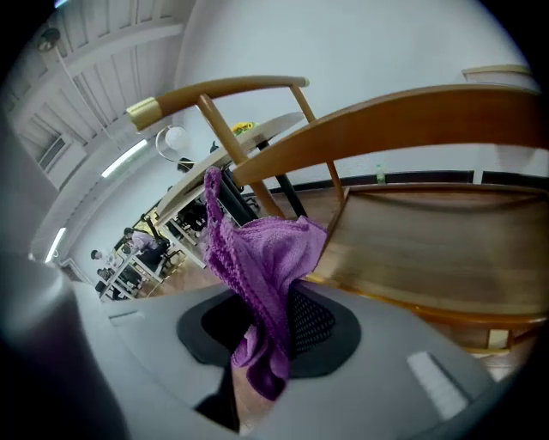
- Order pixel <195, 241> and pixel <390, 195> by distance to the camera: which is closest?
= pixel <390, 195>
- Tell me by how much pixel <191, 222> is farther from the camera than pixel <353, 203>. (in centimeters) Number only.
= 206.8
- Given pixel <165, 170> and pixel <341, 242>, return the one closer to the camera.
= pixel <341, 242>
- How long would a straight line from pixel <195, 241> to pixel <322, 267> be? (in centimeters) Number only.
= 266.0
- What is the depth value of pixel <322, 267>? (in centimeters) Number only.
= 22.4
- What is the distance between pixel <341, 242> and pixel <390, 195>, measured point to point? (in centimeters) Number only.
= 19.1
